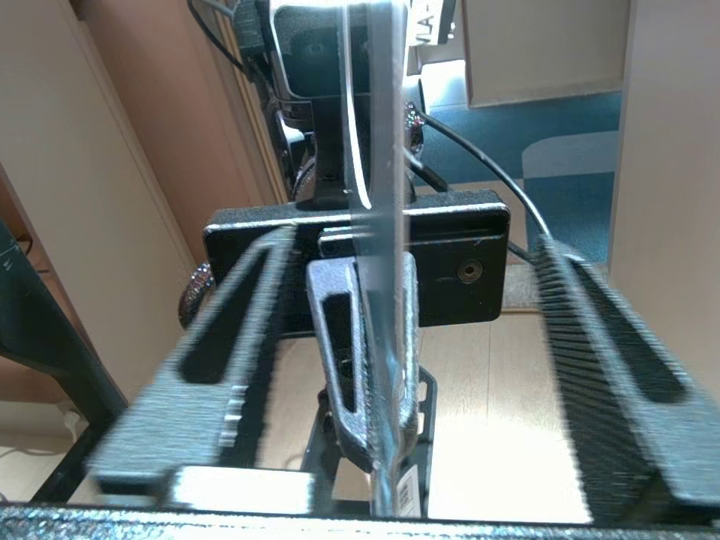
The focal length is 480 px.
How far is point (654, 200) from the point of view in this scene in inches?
31.45

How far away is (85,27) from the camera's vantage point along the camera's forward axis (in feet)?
4.09

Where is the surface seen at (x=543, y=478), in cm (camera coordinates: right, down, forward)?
(38.8, 44.2, 101.1)

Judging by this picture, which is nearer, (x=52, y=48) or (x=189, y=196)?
(x=52, y=48)

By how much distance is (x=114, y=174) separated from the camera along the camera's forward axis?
4.562 feet

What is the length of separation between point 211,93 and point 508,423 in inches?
45.33

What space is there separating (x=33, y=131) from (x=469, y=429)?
1222mm

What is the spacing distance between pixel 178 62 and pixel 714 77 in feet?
3.91

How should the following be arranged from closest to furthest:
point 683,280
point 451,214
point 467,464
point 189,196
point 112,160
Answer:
1. point 451,214
2. point 683,280
3. point 467,464
4. point 112,160
5. point 189,196

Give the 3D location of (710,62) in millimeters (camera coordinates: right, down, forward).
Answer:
(432, -255, 582)

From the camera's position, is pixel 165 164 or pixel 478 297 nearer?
pixel 478 297

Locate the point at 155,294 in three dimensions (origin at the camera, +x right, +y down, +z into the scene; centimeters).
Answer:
(-64.7, 7.8, 153.4)

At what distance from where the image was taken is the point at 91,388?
209 mm

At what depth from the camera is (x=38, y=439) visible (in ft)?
4.57

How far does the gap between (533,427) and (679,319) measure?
497mm

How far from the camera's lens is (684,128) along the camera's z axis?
2.179ft

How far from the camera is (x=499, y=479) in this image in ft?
3.41

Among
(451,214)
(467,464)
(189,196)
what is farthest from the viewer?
(189,196)

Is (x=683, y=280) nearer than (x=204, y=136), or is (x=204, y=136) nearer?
(x=683, y=280)

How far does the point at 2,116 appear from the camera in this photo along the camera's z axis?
103.2cm

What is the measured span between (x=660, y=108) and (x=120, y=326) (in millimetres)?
1390

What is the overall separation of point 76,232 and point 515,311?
1233mm

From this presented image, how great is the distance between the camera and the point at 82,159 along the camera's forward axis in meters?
1.25
